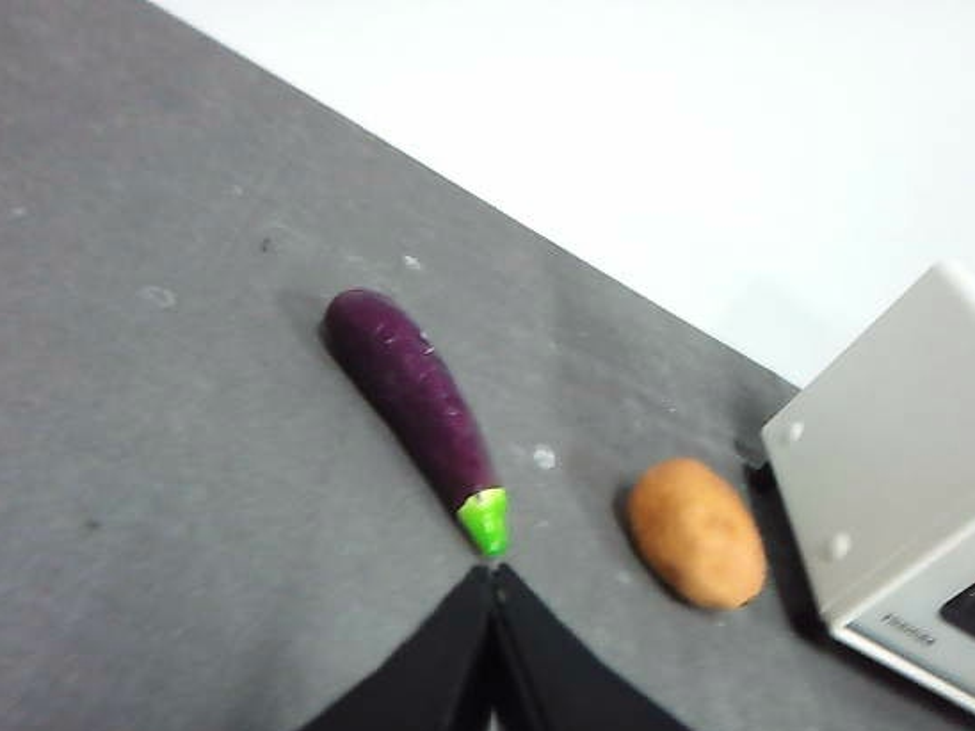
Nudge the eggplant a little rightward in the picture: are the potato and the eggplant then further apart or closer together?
closer together
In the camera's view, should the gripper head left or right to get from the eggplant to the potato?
right
